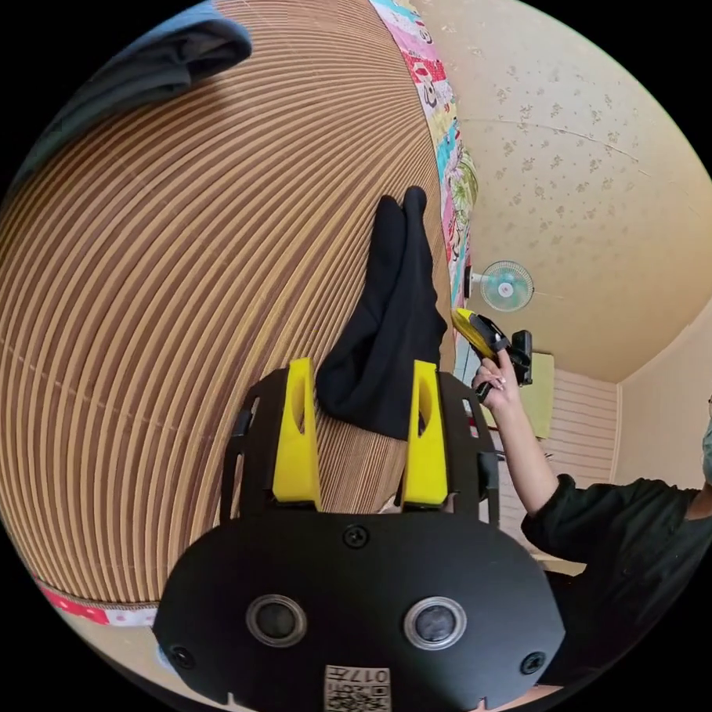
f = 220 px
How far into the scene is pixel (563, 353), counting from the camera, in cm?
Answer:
It's 166.0 centimetres away.
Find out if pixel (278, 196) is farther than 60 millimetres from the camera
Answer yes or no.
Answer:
Yes.
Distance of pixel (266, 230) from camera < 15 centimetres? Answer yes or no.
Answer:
Yes.
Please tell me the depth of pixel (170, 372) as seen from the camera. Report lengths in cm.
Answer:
Somewhere near 8.0 centimetres.
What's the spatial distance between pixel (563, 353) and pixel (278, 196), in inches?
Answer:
Looks like 105.6 inches.
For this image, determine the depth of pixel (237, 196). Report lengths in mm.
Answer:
It's roughly 88 millimetres from the lens.
